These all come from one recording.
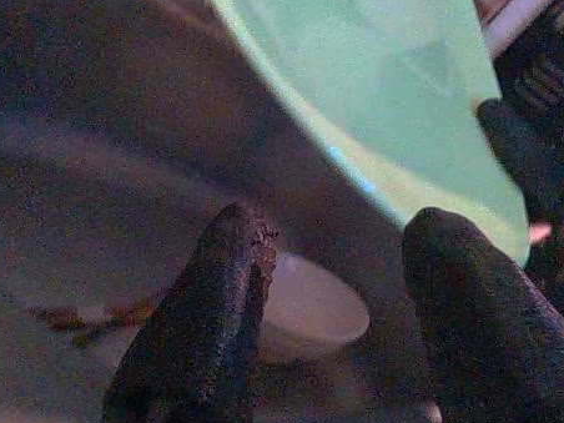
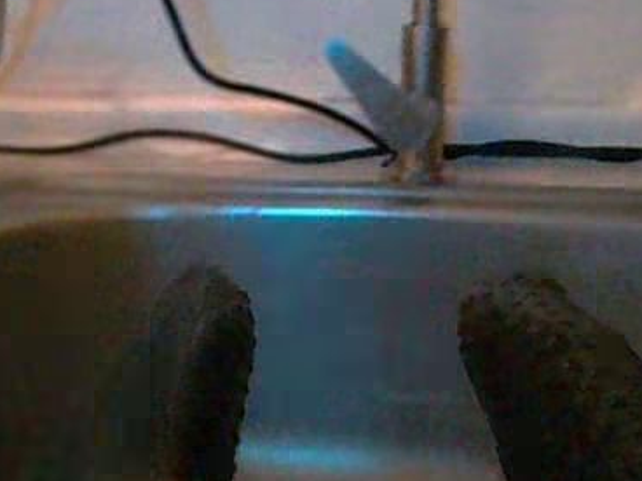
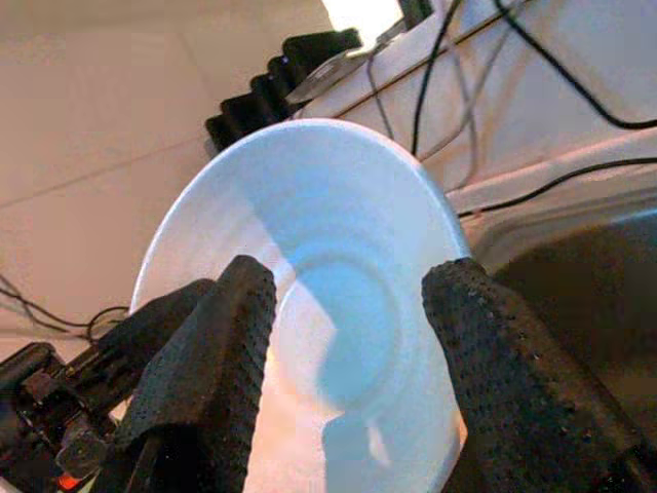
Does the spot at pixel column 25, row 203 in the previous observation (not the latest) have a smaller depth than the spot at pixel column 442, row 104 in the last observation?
Yes

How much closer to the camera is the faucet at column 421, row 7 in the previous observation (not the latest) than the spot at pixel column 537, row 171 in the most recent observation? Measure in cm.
8.5

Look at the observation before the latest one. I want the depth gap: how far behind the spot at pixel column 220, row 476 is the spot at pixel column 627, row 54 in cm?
36.1

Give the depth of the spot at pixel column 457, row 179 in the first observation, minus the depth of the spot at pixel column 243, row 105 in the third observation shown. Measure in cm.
-61.8

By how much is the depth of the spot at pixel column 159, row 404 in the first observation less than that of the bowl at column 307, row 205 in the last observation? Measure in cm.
13.1

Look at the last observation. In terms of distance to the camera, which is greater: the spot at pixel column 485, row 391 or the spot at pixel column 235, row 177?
spot at pixel column 235, row 177

